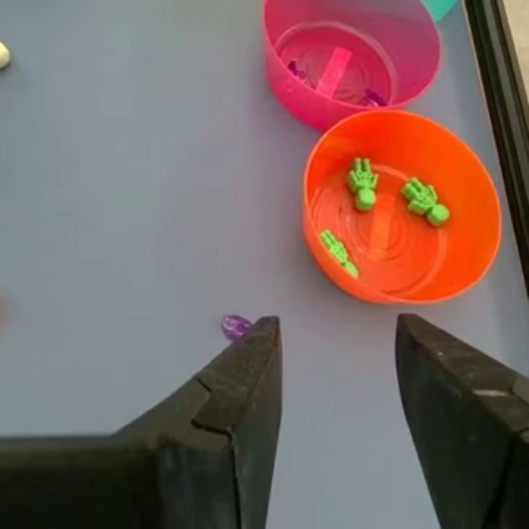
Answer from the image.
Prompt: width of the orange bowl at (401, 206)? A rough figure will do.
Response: 5 in

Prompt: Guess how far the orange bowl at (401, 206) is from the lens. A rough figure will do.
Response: 12 in

